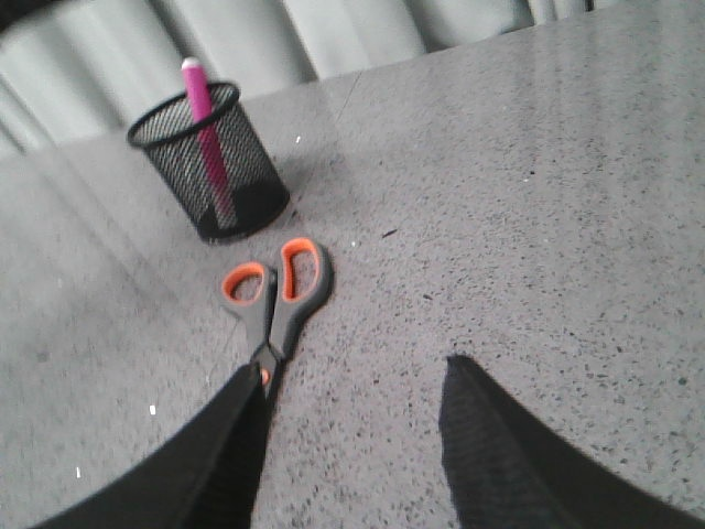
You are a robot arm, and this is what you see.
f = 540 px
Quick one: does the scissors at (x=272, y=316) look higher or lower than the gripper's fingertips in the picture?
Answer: higher
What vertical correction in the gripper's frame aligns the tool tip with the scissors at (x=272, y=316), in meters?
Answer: 0.082 m down
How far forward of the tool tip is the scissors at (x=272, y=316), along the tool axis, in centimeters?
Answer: 19.8 cm
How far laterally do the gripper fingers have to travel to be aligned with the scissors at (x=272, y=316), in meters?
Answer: 0.049 m to the left
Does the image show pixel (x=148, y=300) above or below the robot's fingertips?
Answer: above
